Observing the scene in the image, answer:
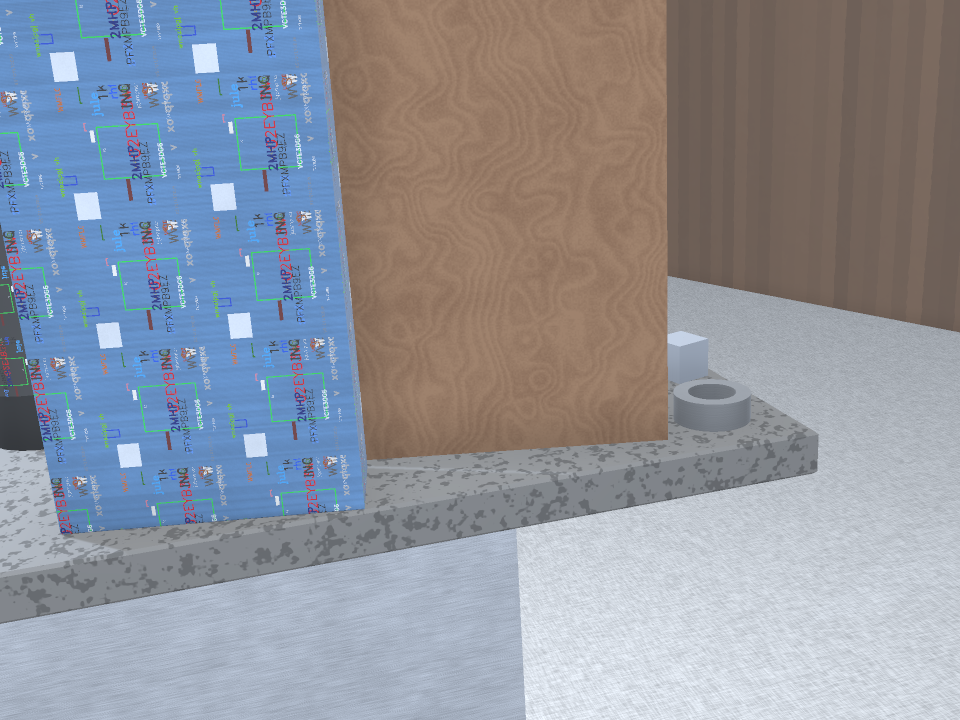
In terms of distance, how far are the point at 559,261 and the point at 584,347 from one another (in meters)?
0.058

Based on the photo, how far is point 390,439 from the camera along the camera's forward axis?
2.250 feet

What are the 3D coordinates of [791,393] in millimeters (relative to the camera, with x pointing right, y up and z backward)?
(1012, -109, -3468)

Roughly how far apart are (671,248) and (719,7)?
110.5cm

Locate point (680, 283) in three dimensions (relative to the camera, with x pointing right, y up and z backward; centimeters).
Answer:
(92.9, 35.4, -494.7)

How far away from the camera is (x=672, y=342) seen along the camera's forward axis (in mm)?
797

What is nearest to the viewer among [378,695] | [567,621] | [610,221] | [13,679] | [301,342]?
[301,342]

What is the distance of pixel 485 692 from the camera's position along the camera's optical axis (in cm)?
154.3

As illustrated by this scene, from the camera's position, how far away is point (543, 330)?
668 mm

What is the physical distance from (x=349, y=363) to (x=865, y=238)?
156.98 inches

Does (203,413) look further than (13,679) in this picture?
No

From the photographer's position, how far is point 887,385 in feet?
11.447

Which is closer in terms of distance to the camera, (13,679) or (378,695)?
(13,679)

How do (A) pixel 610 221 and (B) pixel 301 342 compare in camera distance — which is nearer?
(B) pixel 301 342

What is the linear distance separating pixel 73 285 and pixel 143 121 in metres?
0.096

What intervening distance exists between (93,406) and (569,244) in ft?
0.956

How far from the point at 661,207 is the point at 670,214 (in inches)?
175.59

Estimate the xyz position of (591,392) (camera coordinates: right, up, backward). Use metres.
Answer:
(0.071, -0.021, -0.682)

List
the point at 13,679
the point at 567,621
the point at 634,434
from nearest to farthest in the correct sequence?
1. the point at 634,434
2. the point at 13,679
3. the point at 567,621

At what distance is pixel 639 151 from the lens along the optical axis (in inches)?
25.07

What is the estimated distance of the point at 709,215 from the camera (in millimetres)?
4814

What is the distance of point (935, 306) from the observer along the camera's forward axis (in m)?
4.045

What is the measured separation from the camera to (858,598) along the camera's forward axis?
2.258 m
